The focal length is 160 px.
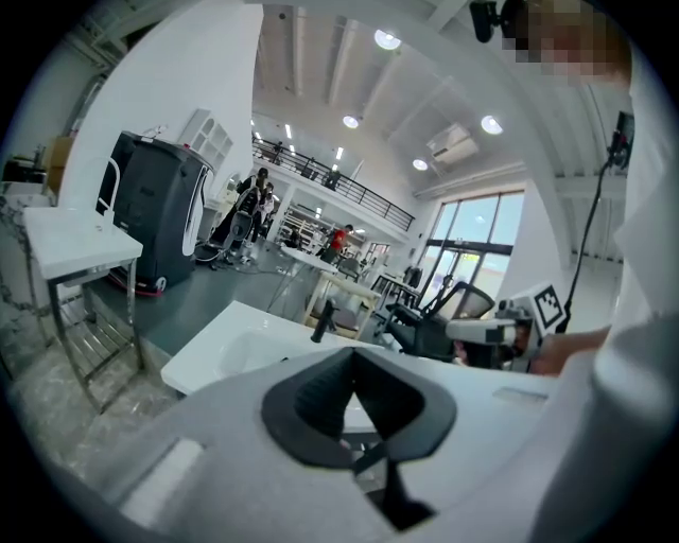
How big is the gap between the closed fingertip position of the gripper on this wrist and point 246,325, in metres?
0.54

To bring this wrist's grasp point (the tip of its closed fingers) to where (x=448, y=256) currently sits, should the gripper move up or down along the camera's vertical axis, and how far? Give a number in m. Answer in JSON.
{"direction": "up", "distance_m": 0.506}

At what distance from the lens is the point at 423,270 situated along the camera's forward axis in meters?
5.59

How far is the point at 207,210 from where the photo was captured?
218.9 cm

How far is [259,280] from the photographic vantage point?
2069mm

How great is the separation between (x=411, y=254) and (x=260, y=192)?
5.63 metres

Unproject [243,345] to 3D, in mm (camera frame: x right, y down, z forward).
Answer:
(-332, 244, 436)

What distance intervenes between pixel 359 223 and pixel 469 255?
4287 millimetres

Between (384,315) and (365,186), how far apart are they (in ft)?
18.00

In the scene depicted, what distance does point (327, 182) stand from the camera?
5.89 metres

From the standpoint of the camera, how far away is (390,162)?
5912 mm

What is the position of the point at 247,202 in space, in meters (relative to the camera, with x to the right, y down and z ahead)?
(-1.615, -1.106, 2.260)

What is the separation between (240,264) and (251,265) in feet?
0.78

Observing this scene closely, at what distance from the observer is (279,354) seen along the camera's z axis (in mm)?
518

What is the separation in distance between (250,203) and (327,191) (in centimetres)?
399.0

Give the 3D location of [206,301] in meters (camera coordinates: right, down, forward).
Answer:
(-1.203, 0.276, 1.103)

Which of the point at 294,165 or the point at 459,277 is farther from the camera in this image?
the point at 294,165

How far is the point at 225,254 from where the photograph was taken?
2075 mm

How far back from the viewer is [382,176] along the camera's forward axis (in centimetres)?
615.8

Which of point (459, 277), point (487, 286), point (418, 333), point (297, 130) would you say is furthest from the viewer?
point (297, 130)

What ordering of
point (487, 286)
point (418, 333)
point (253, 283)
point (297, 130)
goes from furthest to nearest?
1. point (297, 130)
2. point (487, 286)
3. point (253, 283)
4. point (418, 333)

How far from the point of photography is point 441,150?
3.62 m

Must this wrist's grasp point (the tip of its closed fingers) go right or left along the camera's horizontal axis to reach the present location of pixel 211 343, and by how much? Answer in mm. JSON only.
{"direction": "left", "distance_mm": 376}

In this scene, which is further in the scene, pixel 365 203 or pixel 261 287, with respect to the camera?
pixel 365 203

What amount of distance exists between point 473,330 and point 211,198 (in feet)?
11.10

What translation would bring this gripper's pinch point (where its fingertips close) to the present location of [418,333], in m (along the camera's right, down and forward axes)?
(0.466, 0.370, 0.859)

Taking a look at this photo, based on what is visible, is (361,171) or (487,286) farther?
(361,171)
